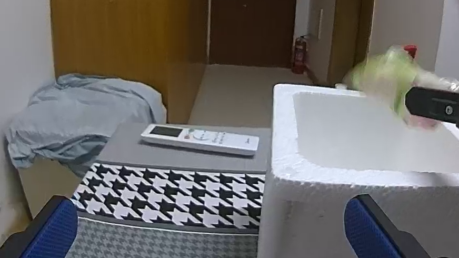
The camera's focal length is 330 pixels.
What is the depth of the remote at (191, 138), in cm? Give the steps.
Physical size ≈ 19.4 cm
Edge pixels: (142, 132), (257, 147)
Apparent size = √((257 - 142)² + (147 - 132)²) = 116 px
Depth = focal length × physical size / apparent size = 330 × 19.4 / 116 = 55.2 cm
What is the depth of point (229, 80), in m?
3.437
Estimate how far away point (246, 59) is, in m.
4.034
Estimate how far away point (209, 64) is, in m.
4.067
